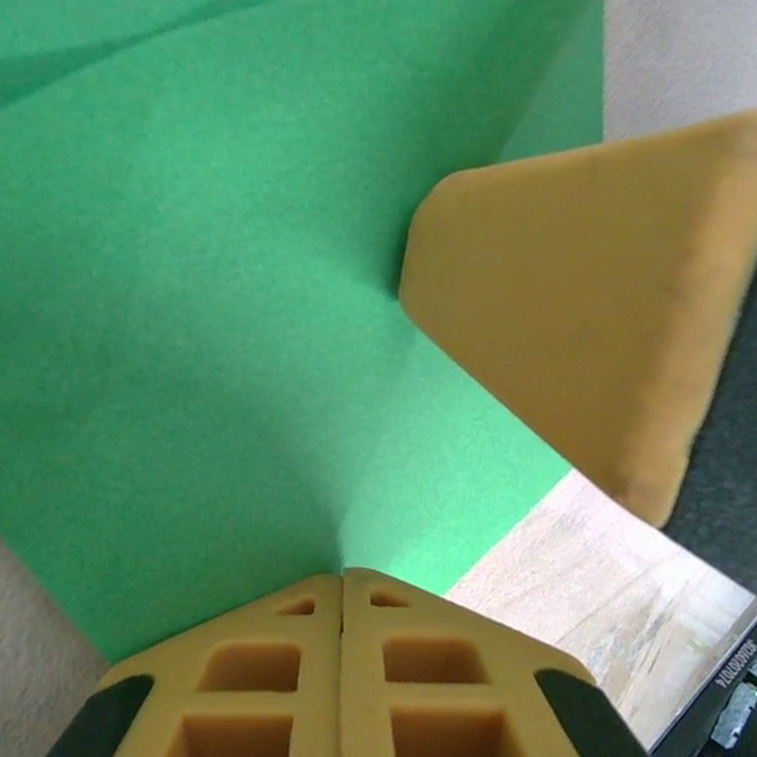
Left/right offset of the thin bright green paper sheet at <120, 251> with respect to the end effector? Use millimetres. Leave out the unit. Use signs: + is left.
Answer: 20
